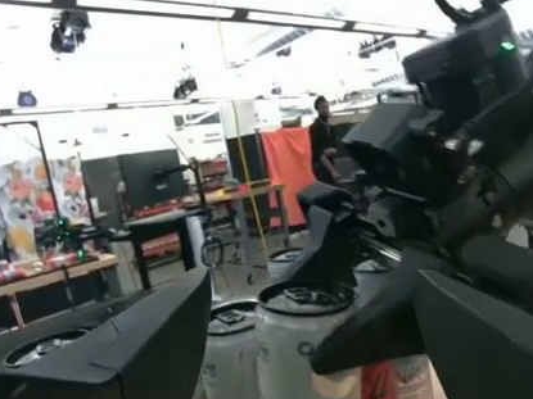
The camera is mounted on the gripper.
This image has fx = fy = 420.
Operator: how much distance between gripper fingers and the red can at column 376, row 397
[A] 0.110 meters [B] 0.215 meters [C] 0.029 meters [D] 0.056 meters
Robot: [B]
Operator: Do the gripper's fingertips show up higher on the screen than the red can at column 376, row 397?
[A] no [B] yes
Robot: [B]
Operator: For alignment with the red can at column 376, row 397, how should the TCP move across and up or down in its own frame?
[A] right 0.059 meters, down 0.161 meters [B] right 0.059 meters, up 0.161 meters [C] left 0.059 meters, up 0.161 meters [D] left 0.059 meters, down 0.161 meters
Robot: [A]
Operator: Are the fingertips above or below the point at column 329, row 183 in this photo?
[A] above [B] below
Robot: [B]
